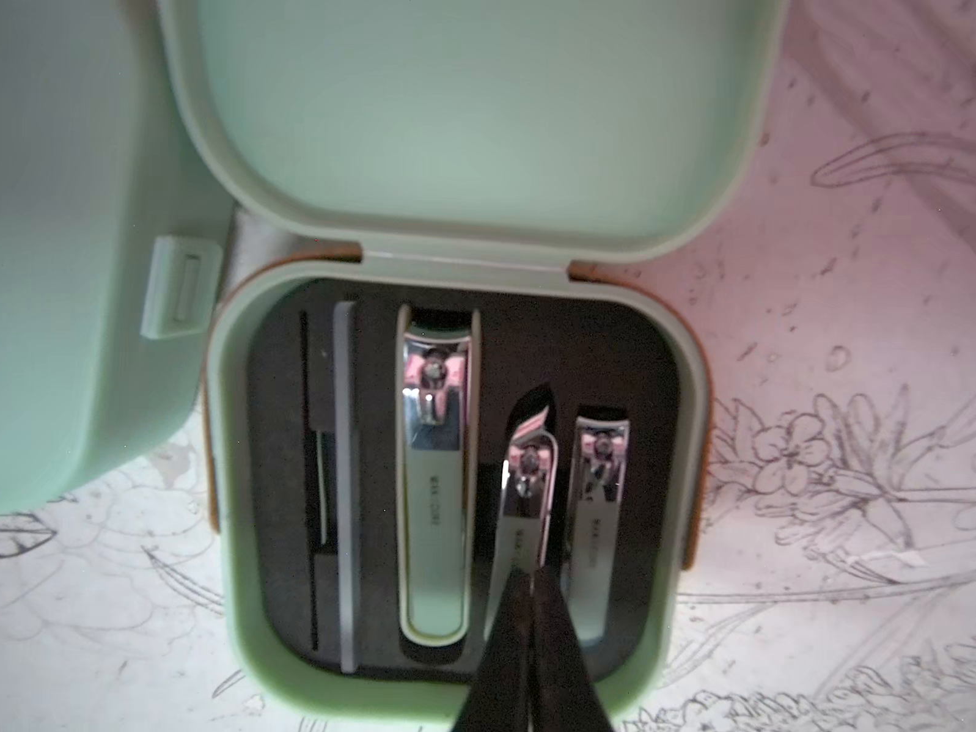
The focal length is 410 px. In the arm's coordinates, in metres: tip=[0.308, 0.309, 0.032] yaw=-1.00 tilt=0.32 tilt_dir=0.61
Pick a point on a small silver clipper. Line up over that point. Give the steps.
Small silver clipper: pixel (529, 462)
Spot straight below the gripper: (533, 579)
Offset right in the picture ~ -0.001 m
Offset up in the picture ~ 0.028 m
Picture right, in the arm's axes = (cos(yaw), sin(yaw)) = (cos(-1.00), sin(-1.00)) = (0.540, -0.841)
Picture up, in the arm's axes = (-sin(yaw), cos(yaw)) = (0.841, 0.540)
Move = offset right * picture right + offset up * picture up = -0.001 * (0.540, -0.841) + 0.028 * (0.841, 0.540) = (0.023, 0.016) m
Goal = tip + move = (0.308, 0.309) + (0.023, 0.016) = (0.331, 0.325) m
Distance to move = sqrt(0.023**2 + 0.016**2) = 0.028 m
Lined up to begin with (within 0.02 m)? 0.028 >= 0.02, so no
